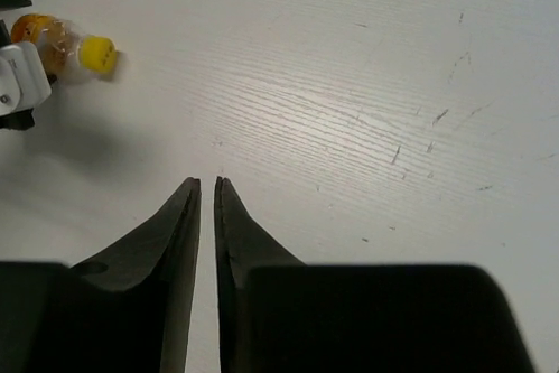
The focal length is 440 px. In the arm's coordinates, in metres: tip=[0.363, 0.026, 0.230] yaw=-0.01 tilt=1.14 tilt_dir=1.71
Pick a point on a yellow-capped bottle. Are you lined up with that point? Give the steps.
Yellow-capped bottle: pixel (73, 54)
Spot straight below the gripper: (299, 218)
Offset right in the image ≈ -0.204 m
Offset up in the image ≈ 0.152 m
Image right, in the arm's axes = (cos(yaw), sin(yaw)) = (cos(-0.01), sin(-0.01)) = (1.000, -0.010)
Image up, in the arm's axes = (-sin(yaw), cos(yaw)) = (0.010, 1.000)
Move = offset right × image right + offset up × image up = -0.204 × (1.000, -0.010) + 0.152 × (0.010, 1.000) = (-0.202, 0.154) m
Goal = tip + move = (0.363, 0.026) + (-0.202, 0.154) = (0.161, 0.180) m
Distance to move = √((-0.202)² + 0.154²) = 0.254 m
Lined up (within 0.02 m)? 0.254 ≥ 0.02, so no
